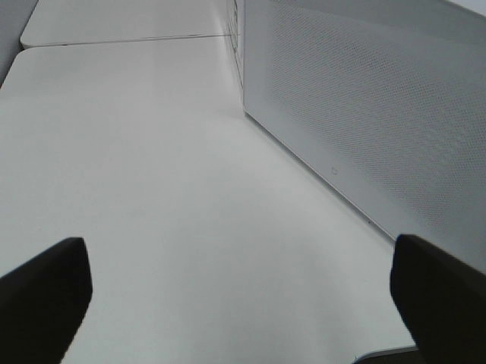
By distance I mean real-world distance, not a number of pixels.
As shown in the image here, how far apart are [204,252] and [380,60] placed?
25.6 cm

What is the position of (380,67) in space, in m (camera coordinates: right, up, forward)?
(0.117, 0.083, 0.318)

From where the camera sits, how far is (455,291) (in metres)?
0.090

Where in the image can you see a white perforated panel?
[364,113]

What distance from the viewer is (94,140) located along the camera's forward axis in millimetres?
517

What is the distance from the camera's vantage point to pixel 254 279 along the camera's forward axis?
1.266 ft

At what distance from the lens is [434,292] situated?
0.099 meters

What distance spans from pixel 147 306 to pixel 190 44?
0.472 metres

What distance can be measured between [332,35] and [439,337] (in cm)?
29.8

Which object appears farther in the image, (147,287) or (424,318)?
(147,287)

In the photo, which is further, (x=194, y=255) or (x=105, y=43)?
(x=105, y=43)

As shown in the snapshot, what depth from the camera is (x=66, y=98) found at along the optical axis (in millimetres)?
576

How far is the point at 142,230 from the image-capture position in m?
0.424

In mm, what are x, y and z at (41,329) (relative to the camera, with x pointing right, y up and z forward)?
(-49, -41, 93)

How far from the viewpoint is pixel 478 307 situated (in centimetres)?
8.2

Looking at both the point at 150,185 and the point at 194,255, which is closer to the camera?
the point at 194,255

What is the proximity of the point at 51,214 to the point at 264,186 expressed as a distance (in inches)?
9.94

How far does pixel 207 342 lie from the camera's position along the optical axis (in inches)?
13.61
